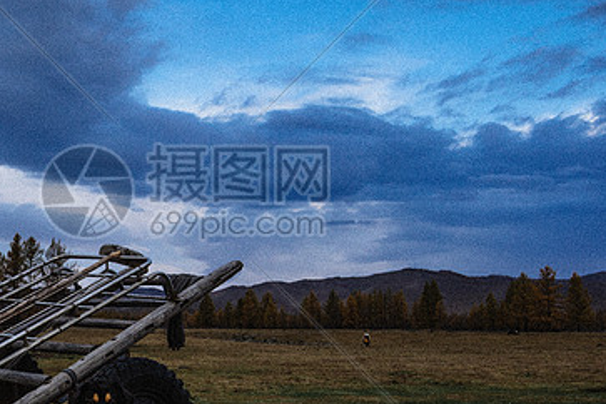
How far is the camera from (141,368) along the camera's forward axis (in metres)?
6.65

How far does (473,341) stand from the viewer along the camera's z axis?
73982 millimetres

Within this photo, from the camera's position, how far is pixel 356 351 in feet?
173

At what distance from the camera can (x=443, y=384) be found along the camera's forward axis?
83.8 ft

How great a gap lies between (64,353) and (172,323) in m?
1.26

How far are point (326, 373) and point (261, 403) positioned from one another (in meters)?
12.4

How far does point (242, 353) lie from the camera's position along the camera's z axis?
42078mm

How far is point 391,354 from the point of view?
4828 cm

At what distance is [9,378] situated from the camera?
643 cm

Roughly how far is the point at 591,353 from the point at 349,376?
105ft

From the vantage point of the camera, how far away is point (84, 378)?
6.17 metres

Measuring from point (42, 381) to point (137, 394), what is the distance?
3.17 ft

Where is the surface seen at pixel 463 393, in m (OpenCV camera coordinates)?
(4.76, 6.02, 22.36)

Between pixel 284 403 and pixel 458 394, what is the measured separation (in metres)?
6.62

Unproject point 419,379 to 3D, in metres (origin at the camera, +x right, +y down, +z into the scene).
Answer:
(4.28, 7.00, 27.64)

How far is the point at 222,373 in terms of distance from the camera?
27178 millimetres

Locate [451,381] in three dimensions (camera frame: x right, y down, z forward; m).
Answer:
(5.32, 6.83, 26.95)

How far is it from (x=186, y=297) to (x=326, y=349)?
45.9 meters
